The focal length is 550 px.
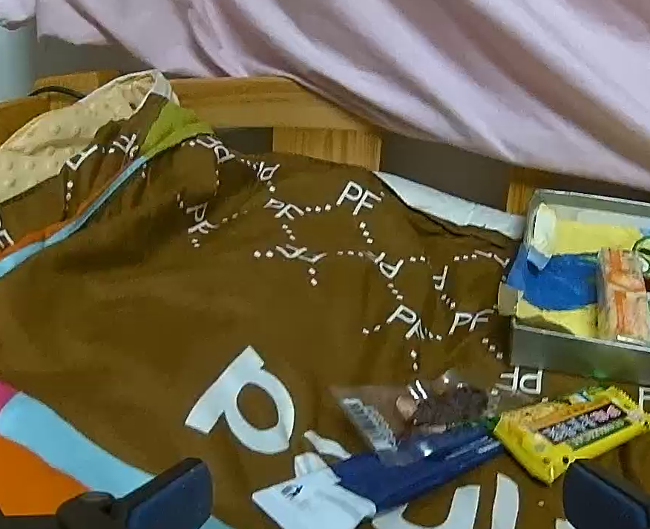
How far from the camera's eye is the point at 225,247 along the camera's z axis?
0.398 meters

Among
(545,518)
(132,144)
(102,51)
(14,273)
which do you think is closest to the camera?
(545,518)

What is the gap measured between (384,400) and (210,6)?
500 millimetres

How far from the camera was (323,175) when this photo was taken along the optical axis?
49.1 centimetres

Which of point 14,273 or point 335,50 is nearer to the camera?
point 14,273

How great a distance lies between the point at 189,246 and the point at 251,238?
0.047m

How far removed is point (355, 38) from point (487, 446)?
16.08 inches

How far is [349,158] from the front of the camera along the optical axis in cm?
58.3

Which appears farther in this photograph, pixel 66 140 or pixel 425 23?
pixel 425 23

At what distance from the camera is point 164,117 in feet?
1.487

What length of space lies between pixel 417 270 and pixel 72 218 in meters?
0.267

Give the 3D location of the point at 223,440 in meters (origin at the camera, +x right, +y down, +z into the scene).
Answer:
(-0.046, 0.077, 0.234)

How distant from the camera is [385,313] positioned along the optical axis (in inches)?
15.23

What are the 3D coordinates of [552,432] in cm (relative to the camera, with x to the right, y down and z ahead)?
(12.7, 9.2, 27.9)

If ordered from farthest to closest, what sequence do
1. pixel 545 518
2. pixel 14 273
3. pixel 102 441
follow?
pixel 14 273, pixel 545 518, pixel 102 441

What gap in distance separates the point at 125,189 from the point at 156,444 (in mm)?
224

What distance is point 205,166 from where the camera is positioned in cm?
43.9

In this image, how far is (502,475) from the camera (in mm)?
264

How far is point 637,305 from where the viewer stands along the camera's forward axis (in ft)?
1.177

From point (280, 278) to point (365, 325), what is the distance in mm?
67

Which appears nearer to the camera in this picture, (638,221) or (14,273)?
(14,273)

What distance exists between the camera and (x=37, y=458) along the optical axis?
186 mm

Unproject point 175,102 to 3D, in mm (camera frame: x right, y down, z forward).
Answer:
(-147, -159, 507)
